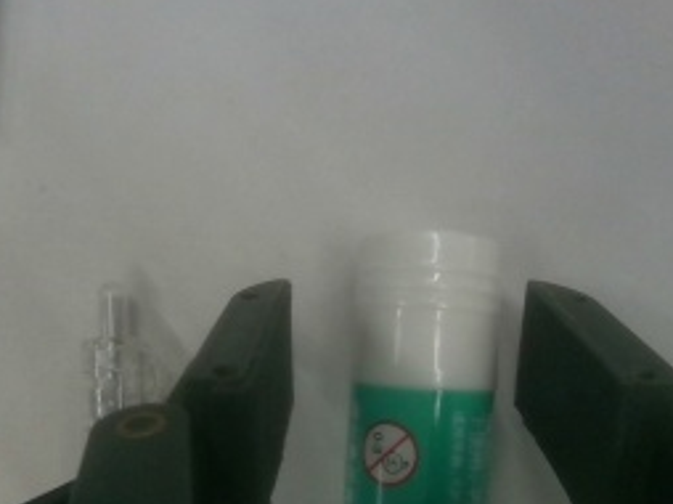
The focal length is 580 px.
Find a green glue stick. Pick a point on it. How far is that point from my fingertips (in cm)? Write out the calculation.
Where the fingertips would meet: at (399, 317), depth ≈ 11.2 cm
Green glue stick: at (427, 287), depth ≈ 9.4 cm
Ahead = object depth - fingertip depth = 9.4 - 11.2 = -1.8 cm
Right of the fingertips ≈ 0.3 cm
Down from the fingertips ≈ -0.6 cm
Straight-line distance = √(ahead² + right² + down²) = √((-1.8)² + 0.3² + (-0.6)²) = 1.9 cm
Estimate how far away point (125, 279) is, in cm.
12.5
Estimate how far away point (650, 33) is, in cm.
11.9
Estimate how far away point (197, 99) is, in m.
0.128
